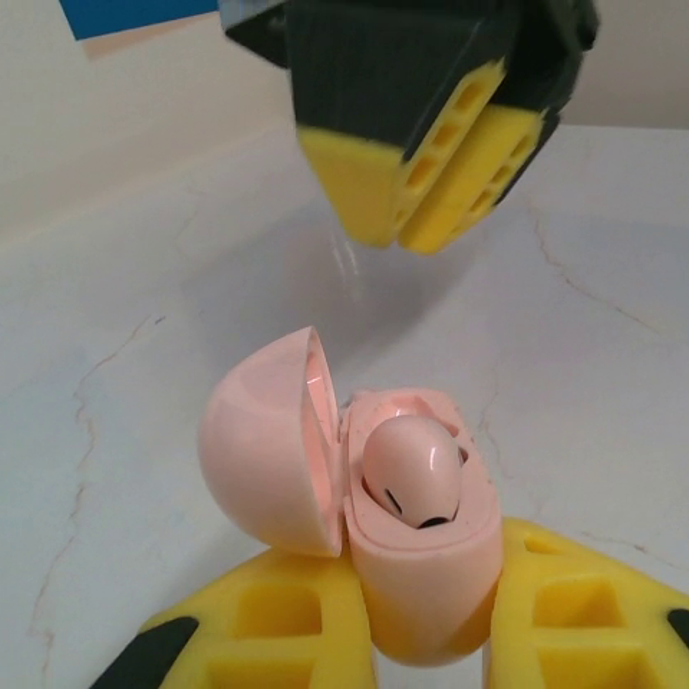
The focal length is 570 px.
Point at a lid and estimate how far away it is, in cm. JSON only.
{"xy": [269, 427], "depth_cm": 6.5}
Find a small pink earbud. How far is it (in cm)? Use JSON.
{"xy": [412, 458], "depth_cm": 7.0}
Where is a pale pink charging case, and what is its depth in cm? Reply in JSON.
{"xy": [282, 458], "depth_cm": 6.3}
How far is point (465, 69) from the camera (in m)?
0.139
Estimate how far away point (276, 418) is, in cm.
6.6
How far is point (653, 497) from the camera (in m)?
0.195
